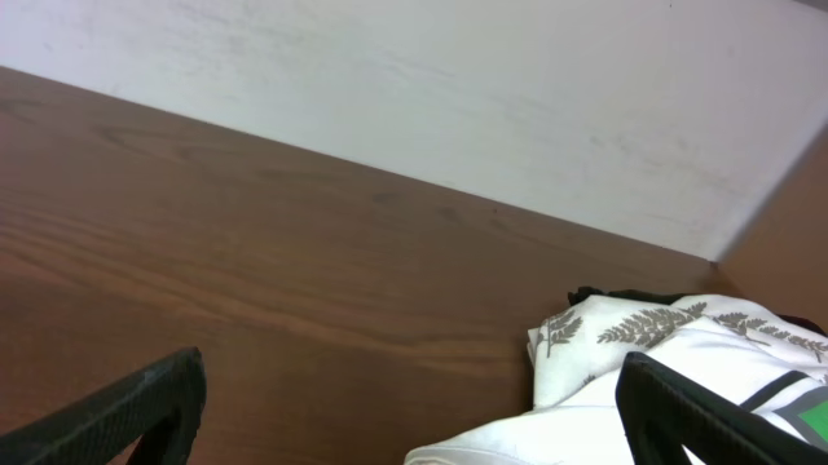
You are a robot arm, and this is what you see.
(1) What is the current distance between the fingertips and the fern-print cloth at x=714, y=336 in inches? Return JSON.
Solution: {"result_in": 10.8}
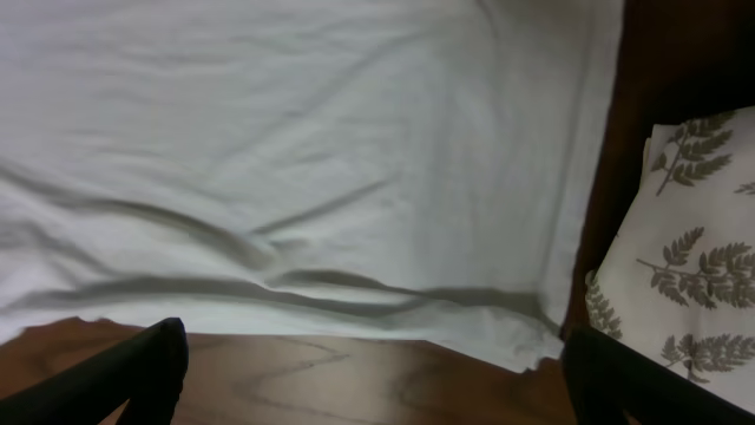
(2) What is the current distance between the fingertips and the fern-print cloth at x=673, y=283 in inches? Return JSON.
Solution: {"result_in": 9.9}
